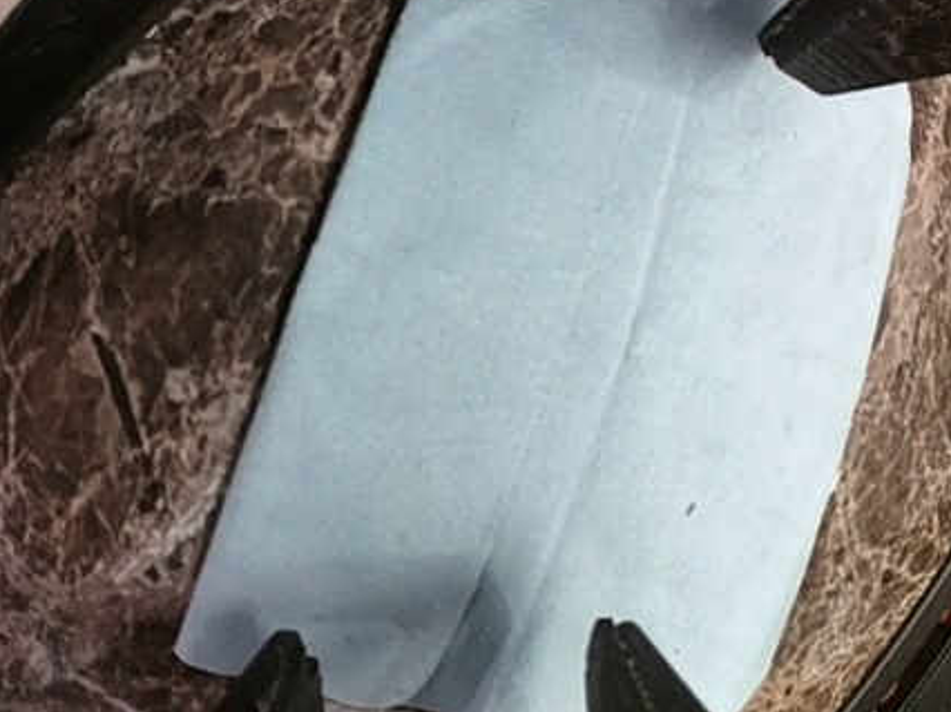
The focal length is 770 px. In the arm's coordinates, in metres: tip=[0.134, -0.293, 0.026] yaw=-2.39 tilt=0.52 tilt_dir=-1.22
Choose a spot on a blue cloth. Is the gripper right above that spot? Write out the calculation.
Blue cloth: at (570, 373)
Where the gripper would land: (433, 616)
Error right in the picture ≈ 0.021 m
Error up in the picture ≈ 0.037 m
Picture right, in the arm's axes = (cos(yaw), sin(yaw)) = (cos(-2.39), sin(-2.39)) = (-0.731, -0.683)
Picture up, in the arm's axes = (-sin(yaw), cos(yaw)) = (0.683, -0.731)
Move = error right × picture right + error up × picture up = 0.021 × (-0.731, -0.683) + 0.037 × (0.683, -0.731) = (0.010, -0.041) m
New position = tip + move = (0.134, -0.293) + (0.010, -0.041) = (0.144, -0.334) m
Length of the move = √(0.010² + (-0.041)²) = 0.042 m
Lined up (within 0.02 m)? 0.042 ≥ 0.02, so no
